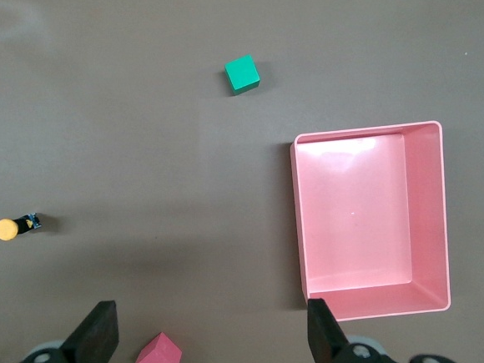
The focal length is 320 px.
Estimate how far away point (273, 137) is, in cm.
62.4
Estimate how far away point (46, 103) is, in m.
0.623
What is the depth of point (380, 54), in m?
0.608
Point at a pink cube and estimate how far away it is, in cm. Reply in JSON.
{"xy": [158, 360], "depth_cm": 59.5}
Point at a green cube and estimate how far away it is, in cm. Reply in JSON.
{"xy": [242, 72], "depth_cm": 56.3}
